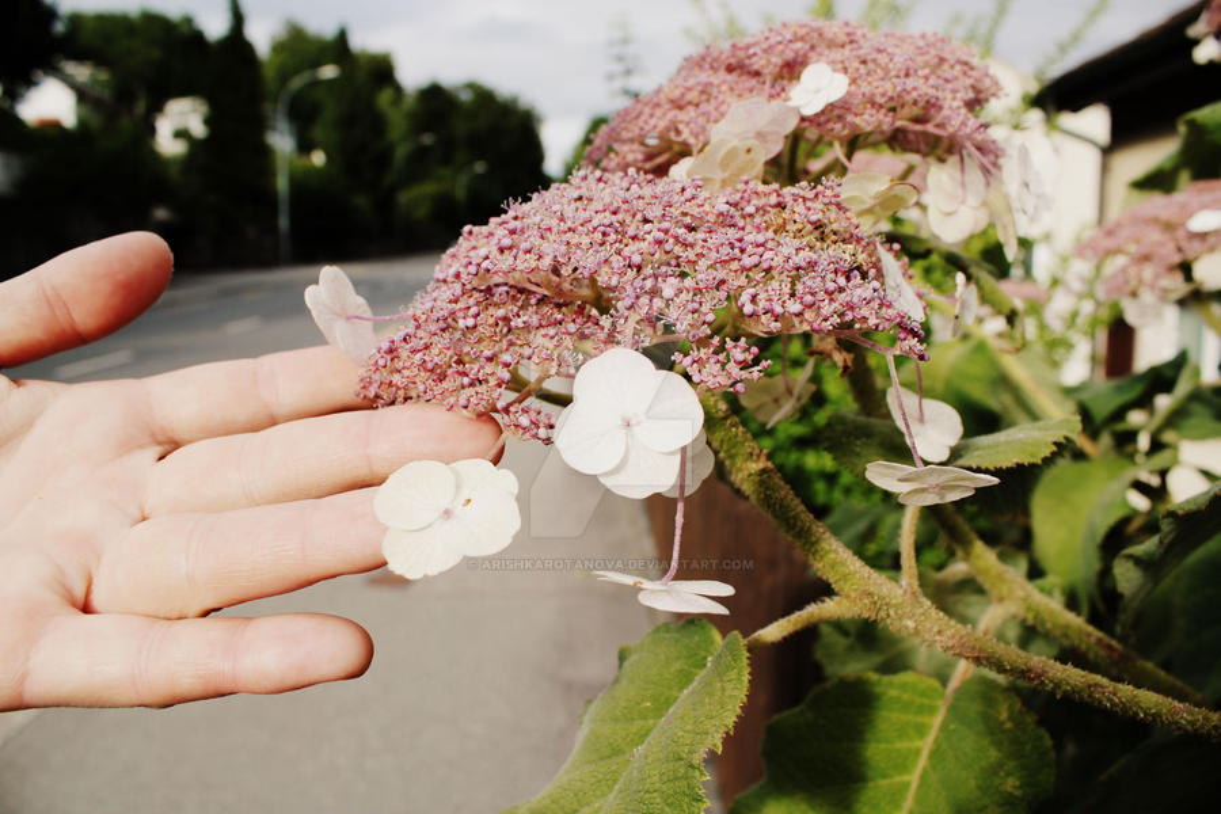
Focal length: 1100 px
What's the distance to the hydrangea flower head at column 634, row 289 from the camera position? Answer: About 237 mm
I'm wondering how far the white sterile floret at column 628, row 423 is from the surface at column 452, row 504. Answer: About 44 mm
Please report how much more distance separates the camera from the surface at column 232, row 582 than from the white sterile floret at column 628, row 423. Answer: About 69 mm
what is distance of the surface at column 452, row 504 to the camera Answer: About 240 mm
